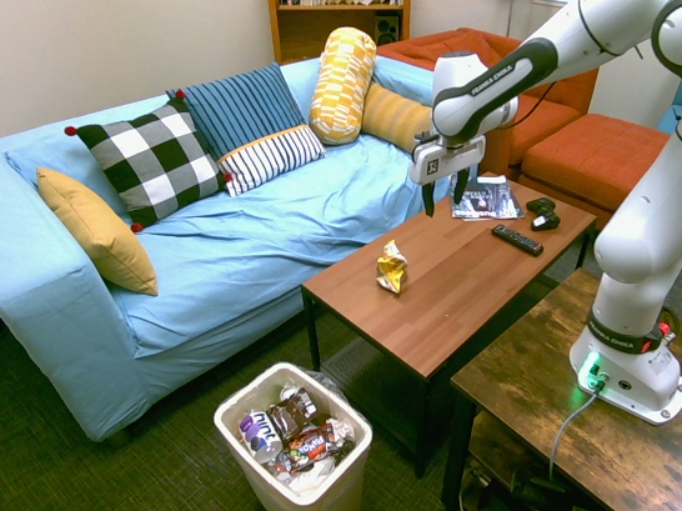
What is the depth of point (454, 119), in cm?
85.6
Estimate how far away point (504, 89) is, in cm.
78.9
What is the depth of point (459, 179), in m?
1.133
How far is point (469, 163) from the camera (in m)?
1.105
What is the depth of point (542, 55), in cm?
73.6
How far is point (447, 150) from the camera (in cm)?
103.4
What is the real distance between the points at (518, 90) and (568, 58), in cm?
8.5
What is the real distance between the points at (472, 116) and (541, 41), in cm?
16.1
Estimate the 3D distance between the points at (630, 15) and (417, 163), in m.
0.464
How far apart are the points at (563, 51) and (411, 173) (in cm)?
39.7
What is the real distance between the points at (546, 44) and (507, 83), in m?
0.079
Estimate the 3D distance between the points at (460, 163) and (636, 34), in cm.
45.8
